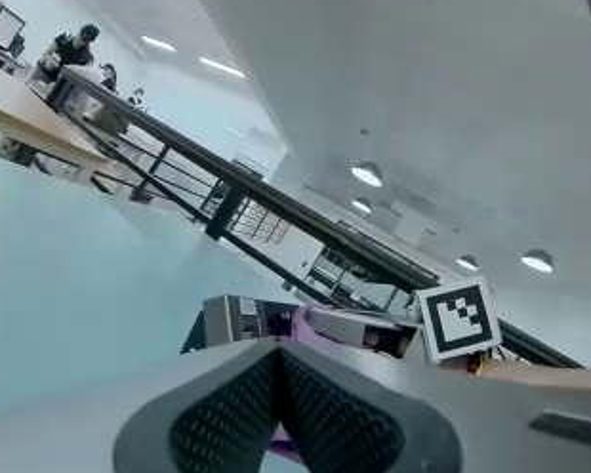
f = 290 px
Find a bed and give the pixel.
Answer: This photo doesn't show any bed.
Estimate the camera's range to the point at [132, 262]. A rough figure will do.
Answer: The depth is 437 millimetres.
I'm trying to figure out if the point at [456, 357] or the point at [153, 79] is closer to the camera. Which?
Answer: The point at [456, 357] is nearer the lens.
